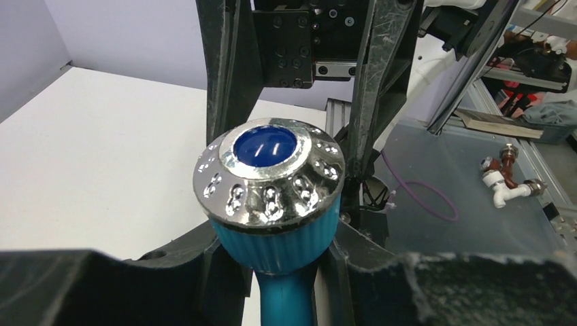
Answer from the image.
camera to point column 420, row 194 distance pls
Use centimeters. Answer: about 63.7 cm
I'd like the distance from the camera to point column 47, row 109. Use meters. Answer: about 0.656 m
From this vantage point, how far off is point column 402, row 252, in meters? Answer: about 0.540 m
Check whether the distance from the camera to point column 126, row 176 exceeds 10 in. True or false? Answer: true
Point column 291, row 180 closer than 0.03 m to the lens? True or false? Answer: false
